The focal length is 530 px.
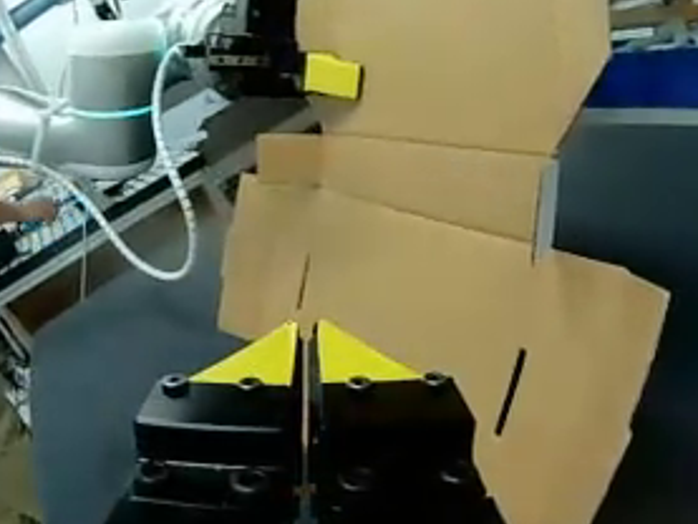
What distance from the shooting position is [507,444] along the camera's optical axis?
8.56 inches

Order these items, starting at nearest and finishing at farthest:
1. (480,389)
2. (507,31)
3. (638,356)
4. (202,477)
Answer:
(202,477) < (638,356) < (507,31) < (480,389)

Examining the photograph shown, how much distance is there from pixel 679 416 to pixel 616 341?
0.457 ft

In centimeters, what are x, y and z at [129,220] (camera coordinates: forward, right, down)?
(142.6, -62.4, -10.1)

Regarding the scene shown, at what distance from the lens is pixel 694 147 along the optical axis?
439 millimetres

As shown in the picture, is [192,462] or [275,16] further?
[275,16]

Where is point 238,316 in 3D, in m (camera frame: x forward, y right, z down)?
(0.410, -0.085, 0.044)

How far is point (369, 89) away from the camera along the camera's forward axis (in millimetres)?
305

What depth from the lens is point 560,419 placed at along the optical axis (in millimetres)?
187

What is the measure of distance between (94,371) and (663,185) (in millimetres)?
622

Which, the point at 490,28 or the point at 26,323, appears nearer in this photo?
the point at 490,28

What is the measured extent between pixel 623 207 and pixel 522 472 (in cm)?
30.9

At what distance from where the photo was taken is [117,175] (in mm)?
485

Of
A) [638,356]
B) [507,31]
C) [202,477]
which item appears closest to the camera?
[202,477]

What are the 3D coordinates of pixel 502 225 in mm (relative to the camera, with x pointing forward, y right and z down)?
(230, 68, -14)

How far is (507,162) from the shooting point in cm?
22.3

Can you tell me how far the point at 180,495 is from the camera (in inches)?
2.76

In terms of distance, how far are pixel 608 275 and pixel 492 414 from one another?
3.40 inches

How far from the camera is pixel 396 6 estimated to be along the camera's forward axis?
0.883 feet

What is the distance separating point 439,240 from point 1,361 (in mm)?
2705

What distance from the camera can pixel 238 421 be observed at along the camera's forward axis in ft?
0.257

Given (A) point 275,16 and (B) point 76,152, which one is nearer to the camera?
(A) point 275,16

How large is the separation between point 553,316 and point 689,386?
0.141 metres
